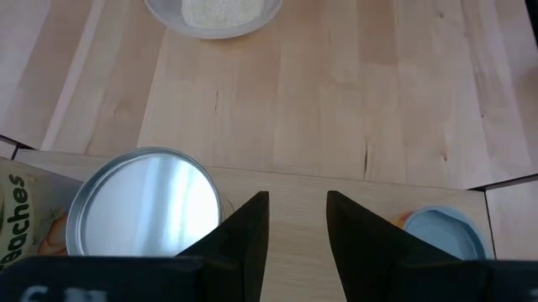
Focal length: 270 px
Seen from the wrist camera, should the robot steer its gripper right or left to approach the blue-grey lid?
Right.
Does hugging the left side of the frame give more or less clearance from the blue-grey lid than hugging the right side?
More.
